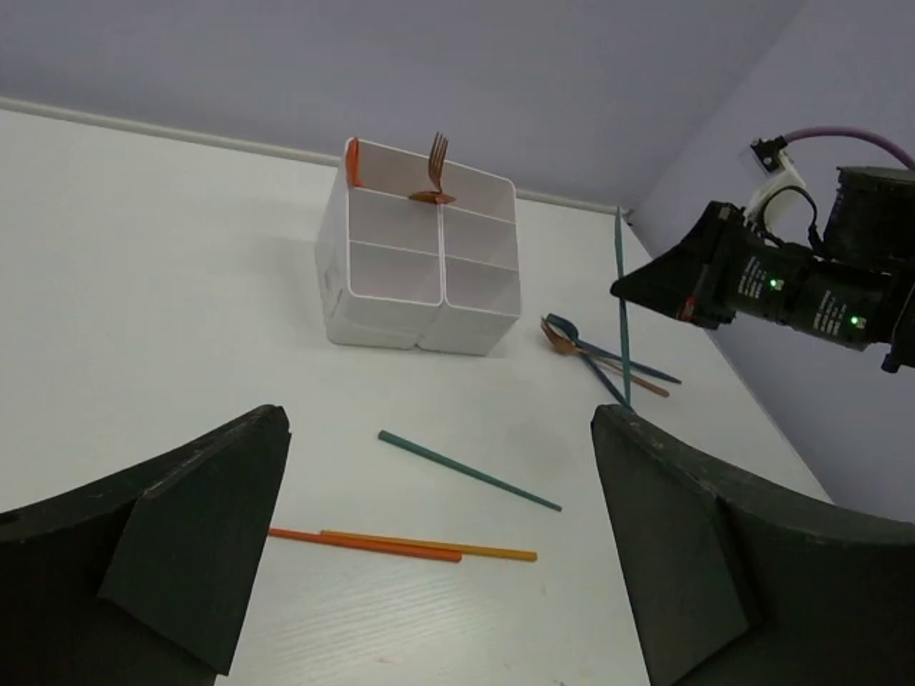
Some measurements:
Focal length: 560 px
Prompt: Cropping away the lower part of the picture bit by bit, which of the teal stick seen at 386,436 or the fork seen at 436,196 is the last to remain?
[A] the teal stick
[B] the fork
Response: B

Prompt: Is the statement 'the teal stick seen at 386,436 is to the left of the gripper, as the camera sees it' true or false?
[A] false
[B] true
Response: B

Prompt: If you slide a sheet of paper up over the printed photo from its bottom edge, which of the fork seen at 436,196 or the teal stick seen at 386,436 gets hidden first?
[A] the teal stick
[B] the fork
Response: A

